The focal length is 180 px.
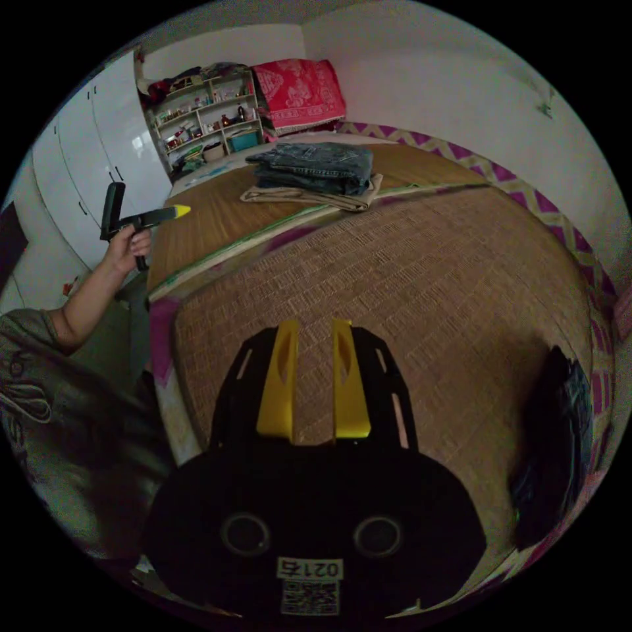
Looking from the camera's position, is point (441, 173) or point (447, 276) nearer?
point (447, 276)

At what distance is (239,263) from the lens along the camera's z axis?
15.35 inches

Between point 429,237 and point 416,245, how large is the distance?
0.068 m

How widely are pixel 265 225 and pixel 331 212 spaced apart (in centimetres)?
18.7

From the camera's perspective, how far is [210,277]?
1.246 ft

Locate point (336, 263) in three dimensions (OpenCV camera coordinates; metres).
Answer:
(0.040, -0.117, 0.372)

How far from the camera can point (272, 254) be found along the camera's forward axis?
395 mm

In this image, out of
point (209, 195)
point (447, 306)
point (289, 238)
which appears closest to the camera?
point (447, 306)

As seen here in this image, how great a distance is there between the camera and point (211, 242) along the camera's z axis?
0.455 metres

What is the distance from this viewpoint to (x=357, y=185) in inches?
17.42

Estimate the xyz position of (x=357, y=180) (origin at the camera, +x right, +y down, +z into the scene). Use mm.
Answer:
(114, -400, 438)

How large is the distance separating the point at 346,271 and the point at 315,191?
0.331 meters

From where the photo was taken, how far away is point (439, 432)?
19.9 cm

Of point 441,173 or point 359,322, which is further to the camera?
point 441,173

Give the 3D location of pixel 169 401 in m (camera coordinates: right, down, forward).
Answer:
(-0.268, 0.147, 0.255)

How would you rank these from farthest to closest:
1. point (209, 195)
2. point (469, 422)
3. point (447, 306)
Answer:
point (209, 195), point (447, 306), point (469, 422)

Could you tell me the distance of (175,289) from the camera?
377 mm

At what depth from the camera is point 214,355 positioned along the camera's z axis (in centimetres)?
28.4

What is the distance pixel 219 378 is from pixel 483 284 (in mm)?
572

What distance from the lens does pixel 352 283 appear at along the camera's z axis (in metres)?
0.342

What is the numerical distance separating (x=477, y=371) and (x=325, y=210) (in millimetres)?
528

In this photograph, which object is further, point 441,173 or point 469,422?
point 441,173

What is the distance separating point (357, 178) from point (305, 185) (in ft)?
0.521
